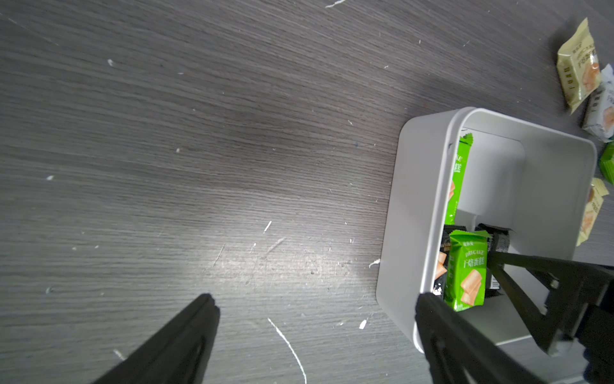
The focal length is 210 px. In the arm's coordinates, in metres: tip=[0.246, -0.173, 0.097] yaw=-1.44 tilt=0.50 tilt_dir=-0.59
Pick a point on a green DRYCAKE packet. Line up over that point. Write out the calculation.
Green DRYCAKE packet: at (465, 283)
Going straight down, the gripper lands at: (274, 243)
Gap right in the image ≈ 0.166 m
Gap up in the image ≈ -0.042 m
Image right, in the arm's axes = (cos(yaw), sin(yaw)) = (cos(-1.44), sin(-1.44)) = (0.130, -0.991)
Image up, in the arm's axes = (-sin(yaw), cos(yaw)) = (0.991, 0.130)
Move = gap right × image right + gap up × image up = 0.166 × (0.130, -0.991) + (-0.042) × (0.991, 0.130) = (-0.020, -0.170) m
New position = tip + move = (0.246, -0.173) + (-0.020, -0.170) = (0.226, -0.343) m
Distance to move = √((-0.020)² + (-0.170)²) = 0.171 m
Lined up before the move (within 0.02 m)? 0.171 ≥ 0.02, so no
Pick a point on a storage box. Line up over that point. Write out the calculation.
Storage box: at (529, 172)
Going straight down, the gripper lands at: (274, 243)
Gap right in the image ≈ 0.295 m
Gap up in the image ≈ 0.050 m
Image right, in the arm's axes = (cos(yaw), sin(yaw)) = (cos(-1.44), sin(-1.44)) = (0.130, -0.991)
Image up, in the arm's axes = (-sin(yaw), cos(yaw)) = (0.991, 0.130)
Move = gap right × image right + gap up × image up = 0.295 × (0.130, -0.991) + 0.050 × (0.991, 0.130) = (0.088, -0.286) m
New position = tip + move = (0.246, -0.173) + (0.088, -0.286) = (0.334, -0.459) m
Distance to move = √(0.088² + (-0.286)²) = 0.299 m
Lined up before the move (within 0.02 m)? 0.299 ≥ 0.02, so no
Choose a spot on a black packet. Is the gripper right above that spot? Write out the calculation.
Black packet: at (442, 285)
Going straight down, the gripper lands at: (274, 243)
Gap right in the image ≈ 0.146 m
Gap up in the image ≈ -0.043 m
Image right, in the arm's axes = (cos(yaw), sin(yaw)) = (cos(-1.44), sin(-1.44)) = (0.130, -0.991)
Image up, in the arm's axes = (-sin(yaw), cos(yaw)) = (0.991, 0.130)
Move = gap right × image right + gap up × image up = 0.146 × (0.130, -0.991) + (-0.043) × (0.991, 0.130) = (-0.024, -0.150) m
New position = tip + move = (0.246, -0.173) + (-0.024, -0.150) = (0.222, -0.323) m
Distance to move = √((-0.024)² + (-0.150)²) = 0.152 m
Lined up (within 0.02 m)? 0.152 ≥ 0.02, so no
